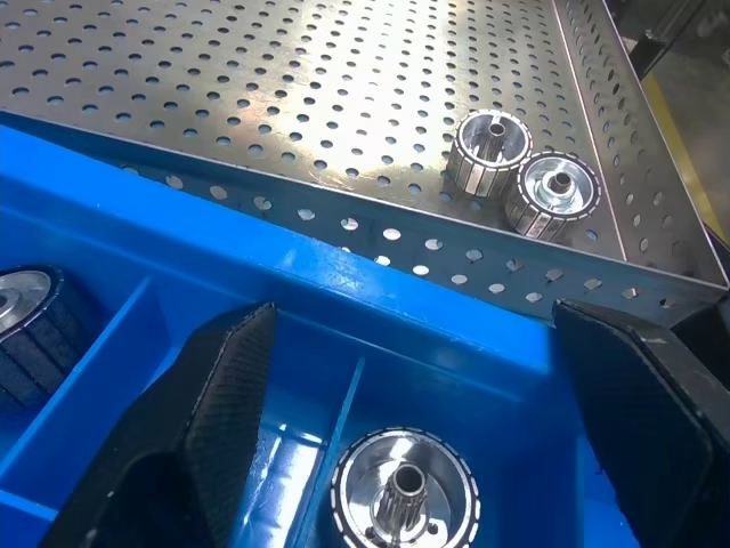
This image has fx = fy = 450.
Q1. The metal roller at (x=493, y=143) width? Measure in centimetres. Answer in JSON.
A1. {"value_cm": 3.4}

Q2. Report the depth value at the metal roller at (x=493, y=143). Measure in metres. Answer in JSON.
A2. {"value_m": 0.220}

